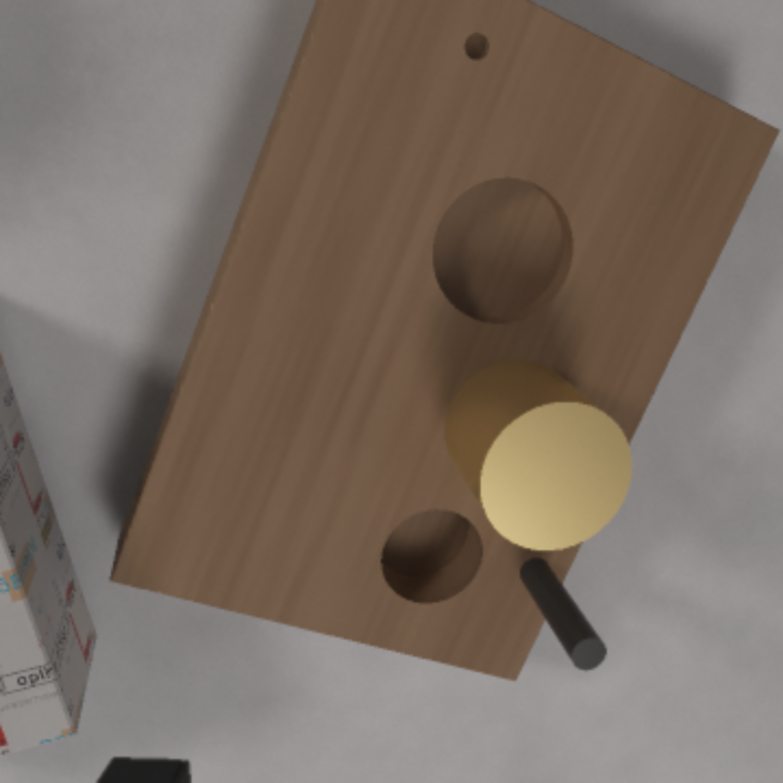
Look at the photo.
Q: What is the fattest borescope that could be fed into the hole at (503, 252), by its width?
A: 4.2 cm.
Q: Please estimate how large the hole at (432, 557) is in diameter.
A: 3.3 cm.
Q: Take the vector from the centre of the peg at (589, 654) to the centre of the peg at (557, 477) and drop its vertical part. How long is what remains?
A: 5.2 cm.
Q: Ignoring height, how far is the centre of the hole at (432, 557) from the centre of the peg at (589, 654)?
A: 3.5 cm.
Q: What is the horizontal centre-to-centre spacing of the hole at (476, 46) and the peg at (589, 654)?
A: 16.2 cm.
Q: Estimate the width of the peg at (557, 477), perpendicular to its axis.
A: 4.3 cm.
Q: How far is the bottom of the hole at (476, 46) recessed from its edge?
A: 0.4 cm.
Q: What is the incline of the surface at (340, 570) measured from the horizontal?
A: 0 degrees.
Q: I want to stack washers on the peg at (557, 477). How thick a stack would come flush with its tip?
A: 4.1 cm.
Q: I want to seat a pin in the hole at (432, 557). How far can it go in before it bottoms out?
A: 1.8 cm.
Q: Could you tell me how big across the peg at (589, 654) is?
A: 1.0 cm.
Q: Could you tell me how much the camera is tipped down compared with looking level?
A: 70 degrees.
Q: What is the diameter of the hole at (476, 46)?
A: 0.7 cm.
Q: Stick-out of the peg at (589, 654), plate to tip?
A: 4.8 cm.
